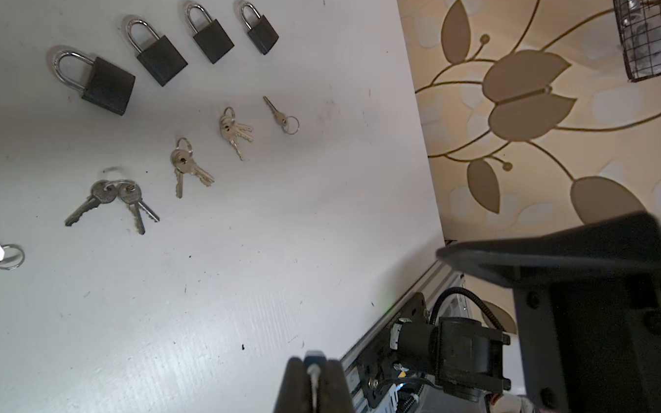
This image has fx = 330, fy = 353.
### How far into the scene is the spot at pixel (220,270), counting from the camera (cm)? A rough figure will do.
Approximately 31 cm.

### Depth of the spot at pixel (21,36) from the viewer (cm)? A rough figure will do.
Approximately 21 cm.

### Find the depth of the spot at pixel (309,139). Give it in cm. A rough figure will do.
Approximately 41 cm.

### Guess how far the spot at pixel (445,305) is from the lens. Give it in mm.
Approximately 665 mm.

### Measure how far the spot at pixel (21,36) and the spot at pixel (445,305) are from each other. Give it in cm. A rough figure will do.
Approximately 70 cm.

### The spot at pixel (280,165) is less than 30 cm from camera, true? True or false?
False.

